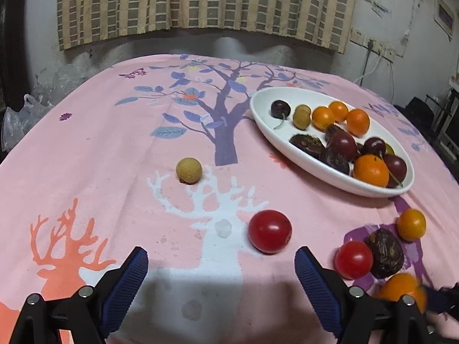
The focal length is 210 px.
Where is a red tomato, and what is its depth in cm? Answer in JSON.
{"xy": [353, 261], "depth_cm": 11.7}
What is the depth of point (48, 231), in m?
0.132
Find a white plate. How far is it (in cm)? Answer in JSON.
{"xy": [261, 100], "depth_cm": 27.3}
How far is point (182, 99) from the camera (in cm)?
30.6
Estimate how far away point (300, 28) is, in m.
0.590
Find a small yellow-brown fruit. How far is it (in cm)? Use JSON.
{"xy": [189, 167], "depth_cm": 18.1}
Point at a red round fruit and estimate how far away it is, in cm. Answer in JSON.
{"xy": [269, 228], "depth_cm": 13.5}
